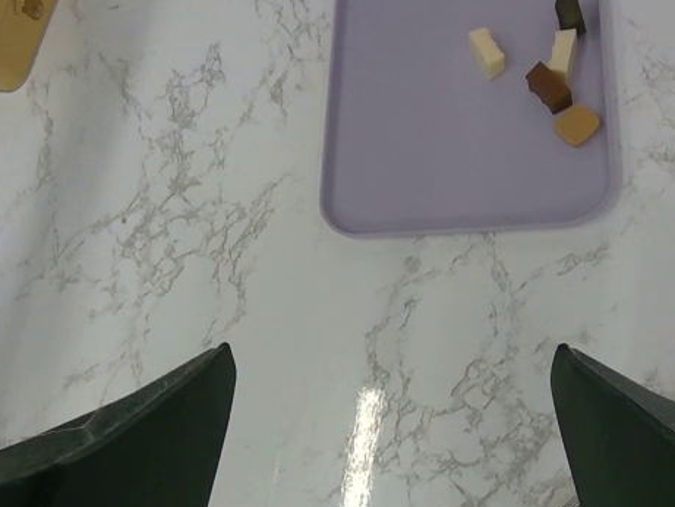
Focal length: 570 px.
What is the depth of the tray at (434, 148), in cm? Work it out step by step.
True span ≈ 22.8 cm
Opposite edges: (331, 82), (612, 82)
Apparent span = 612 - 331 = 281 px
Distance from the camera = focal length * true span / apparent span = 570 * 22.8 / 281 = 46.2 cm
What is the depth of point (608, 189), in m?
0.403
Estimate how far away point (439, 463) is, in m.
0.392
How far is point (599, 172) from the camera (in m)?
0.409
